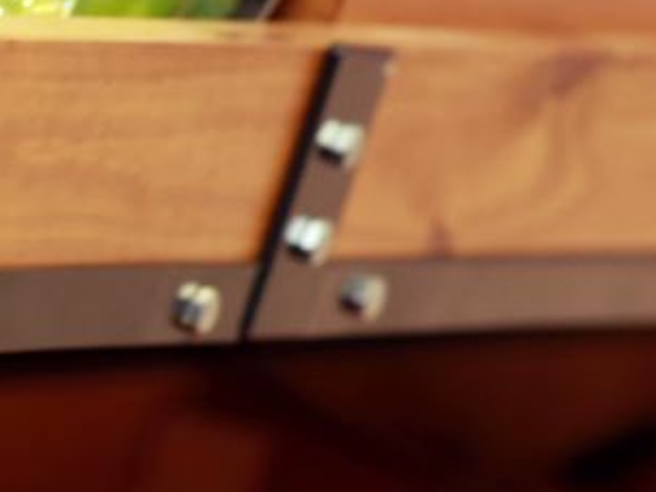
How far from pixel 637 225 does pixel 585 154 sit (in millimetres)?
74

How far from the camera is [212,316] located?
1357mm

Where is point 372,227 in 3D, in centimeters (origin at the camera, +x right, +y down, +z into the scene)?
(2, -1, 146)

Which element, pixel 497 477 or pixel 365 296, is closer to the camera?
pixel 365 296

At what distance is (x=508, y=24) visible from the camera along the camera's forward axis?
1599 mm

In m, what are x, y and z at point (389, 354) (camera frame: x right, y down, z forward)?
(0.05, 0.09, 2.40)

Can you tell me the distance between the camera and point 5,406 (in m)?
1.97

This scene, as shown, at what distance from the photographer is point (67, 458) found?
6.67 feet

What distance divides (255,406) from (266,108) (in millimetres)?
770

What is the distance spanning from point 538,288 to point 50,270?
0.42 metres

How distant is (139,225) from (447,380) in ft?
3.90

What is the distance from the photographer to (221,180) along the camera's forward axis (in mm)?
1325

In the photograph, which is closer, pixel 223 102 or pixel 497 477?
pixel 223 102

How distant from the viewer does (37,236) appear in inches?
48.7

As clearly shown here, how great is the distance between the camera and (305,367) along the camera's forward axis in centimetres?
237

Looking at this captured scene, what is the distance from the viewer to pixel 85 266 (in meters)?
1.28

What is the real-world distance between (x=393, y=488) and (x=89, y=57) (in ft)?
3.01

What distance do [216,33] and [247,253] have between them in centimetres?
13

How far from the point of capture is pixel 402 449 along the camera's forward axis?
2.34 metres

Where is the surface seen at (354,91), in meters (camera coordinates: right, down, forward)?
(0.01, -0.08, 1.39)
